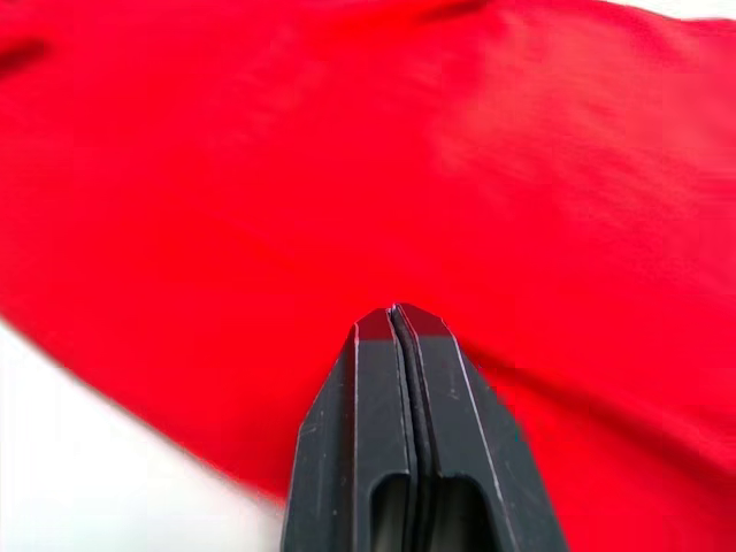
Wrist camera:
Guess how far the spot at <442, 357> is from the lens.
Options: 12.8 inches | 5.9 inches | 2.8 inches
2.8 inches
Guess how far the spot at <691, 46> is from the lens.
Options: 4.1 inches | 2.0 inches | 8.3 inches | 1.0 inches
8.3 inches
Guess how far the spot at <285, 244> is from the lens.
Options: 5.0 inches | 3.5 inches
5.0 inches
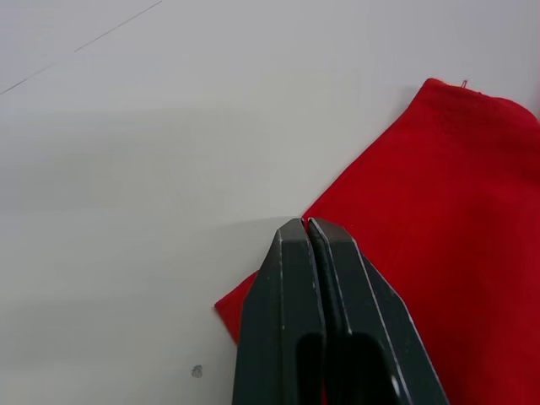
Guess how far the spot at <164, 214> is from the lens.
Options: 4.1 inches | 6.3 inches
4.1 inches
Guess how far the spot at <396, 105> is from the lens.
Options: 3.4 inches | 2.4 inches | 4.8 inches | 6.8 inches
4.8 inches
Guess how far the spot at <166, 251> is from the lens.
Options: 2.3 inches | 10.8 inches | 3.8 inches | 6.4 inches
3.8 inches
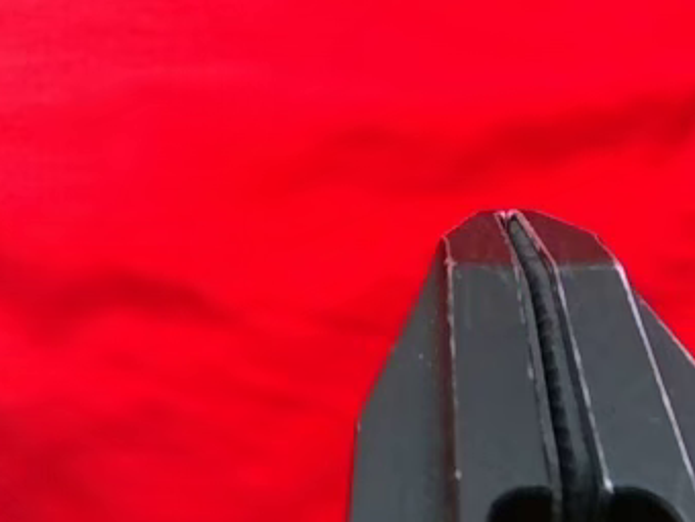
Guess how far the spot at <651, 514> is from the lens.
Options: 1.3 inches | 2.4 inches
2.4 inches
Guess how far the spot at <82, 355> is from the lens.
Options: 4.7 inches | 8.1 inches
4.7 inches
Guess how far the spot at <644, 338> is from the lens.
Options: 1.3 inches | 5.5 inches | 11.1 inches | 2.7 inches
2.7 inches
